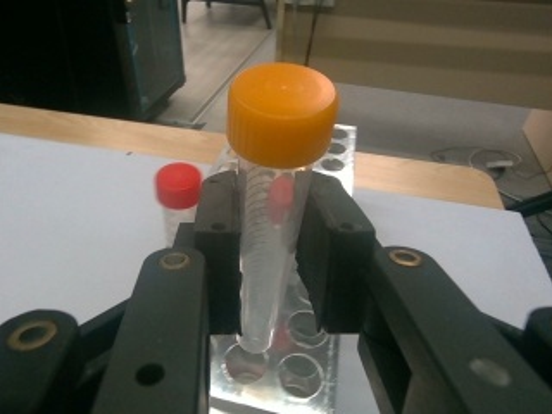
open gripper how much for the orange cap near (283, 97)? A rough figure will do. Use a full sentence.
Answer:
The orange cap near (283, 97) has a width of 19 millimetres.
